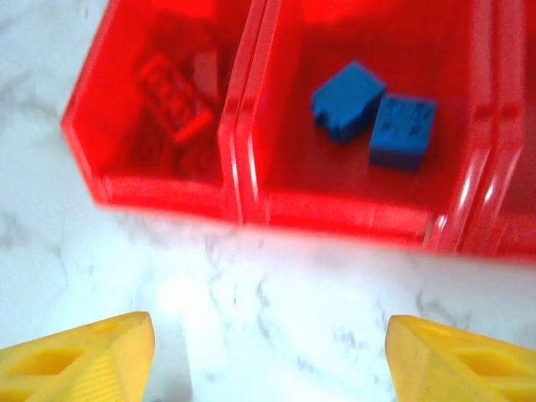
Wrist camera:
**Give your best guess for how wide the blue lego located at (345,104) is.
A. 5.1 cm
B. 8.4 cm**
A.

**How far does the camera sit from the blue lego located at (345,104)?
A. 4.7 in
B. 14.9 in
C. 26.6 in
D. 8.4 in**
D.

